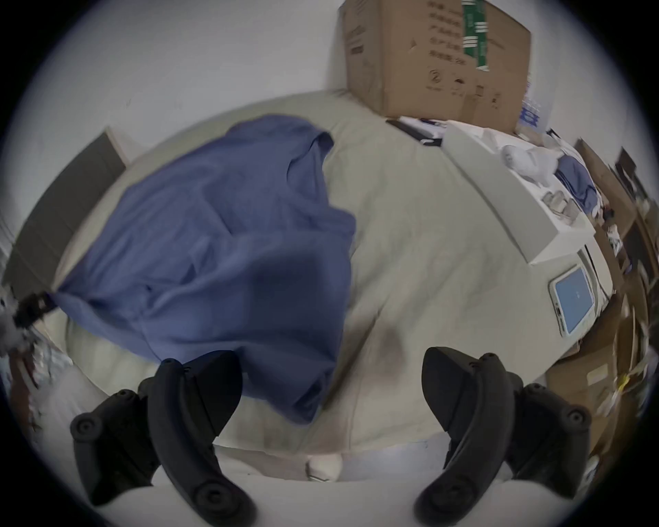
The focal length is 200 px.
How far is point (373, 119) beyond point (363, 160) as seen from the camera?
0.099 meters

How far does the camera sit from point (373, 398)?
0.112 meters

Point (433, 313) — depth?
0.140 meters

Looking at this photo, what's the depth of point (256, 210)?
0.253 meters

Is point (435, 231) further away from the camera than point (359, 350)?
yes

